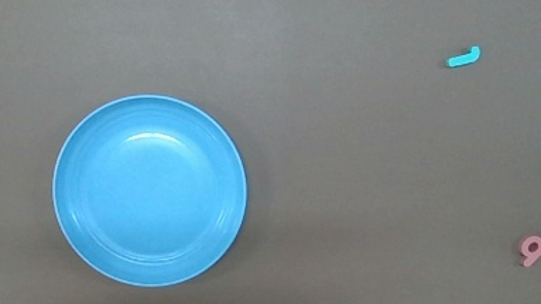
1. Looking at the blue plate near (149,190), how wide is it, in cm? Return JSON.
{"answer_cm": 20}
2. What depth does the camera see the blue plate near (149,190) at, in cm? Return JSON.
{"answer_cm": 58}
